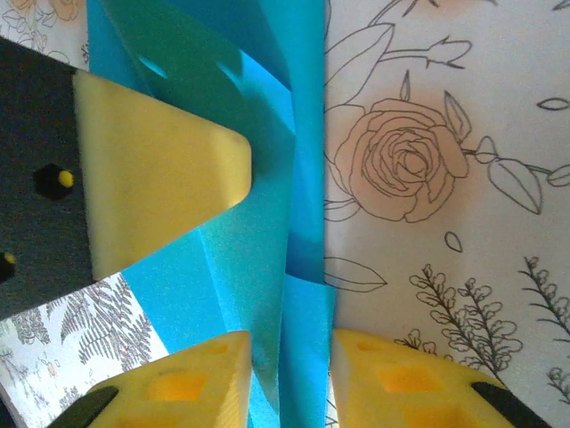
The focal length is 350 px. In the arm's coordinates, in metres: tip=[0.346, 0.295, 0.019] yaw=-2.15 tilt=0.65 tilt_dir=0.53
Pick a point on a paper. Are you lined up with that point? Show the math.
Paper: pixel (258, 267)
Spot straight below the gripper: (298, 340)
Gap right in the picture ≈ -0.012 m
Gap up in the picture ≈ 0.020 m
Picture right, in the arm's axes = (cos(yaw), sin(yaw)) = (cos(-2.15), sin(-2.15)) = (-0.547, -0.837)
Picture up, in the arm's axes = (-sin(yaw), cos(yaw)) = (0.837, -0.547)
Move = gap right × picture right + gap up × picture up = -0.012 × (-0.547, -0.837) + 0.020 × (0.837, -0.547) = (0.023, -0.001) m
Goal = tip + move = (0.346, 0.295) + (0.023, -0.001) = (0.369, 0.294) m
Length of the move = √(0.023² + (-0.001)²) = 0.023 m
Lined up (within 0.02 m)? 0.023 ≥ 0.02, so no
